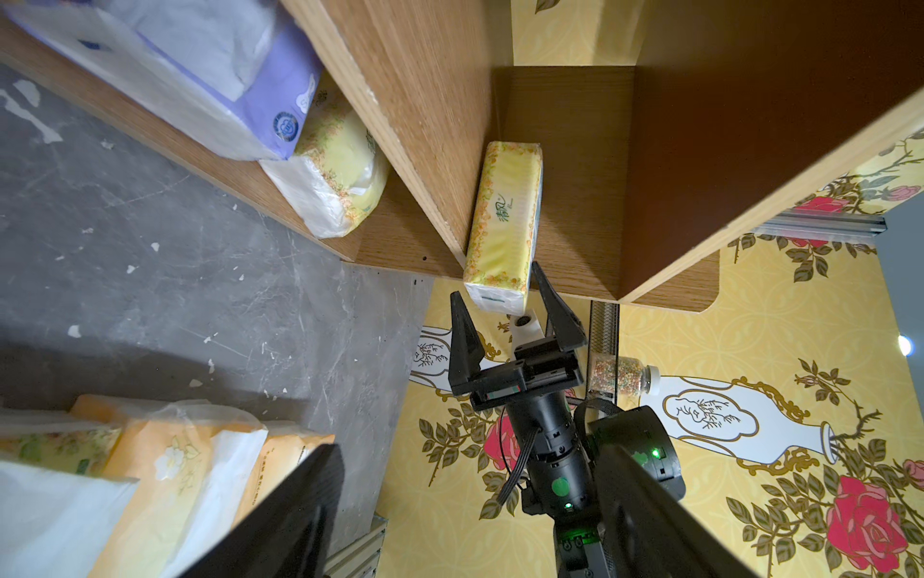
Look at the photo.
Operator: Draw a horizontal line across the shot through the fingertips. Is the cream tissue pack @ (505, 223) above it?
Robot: Yes.
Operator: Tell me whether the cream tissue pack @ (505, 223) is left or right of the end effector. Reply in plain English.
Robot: In this image, the cream tissue pack @ (505, 223) sits on the gripper's right.
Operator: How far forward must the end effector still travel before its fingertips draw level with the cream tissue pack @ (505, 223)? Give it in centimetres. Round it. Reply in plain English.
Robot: The approach-axis offset between the TCP and the cream tissue pack @ (505, 223) is 19 centimetres.
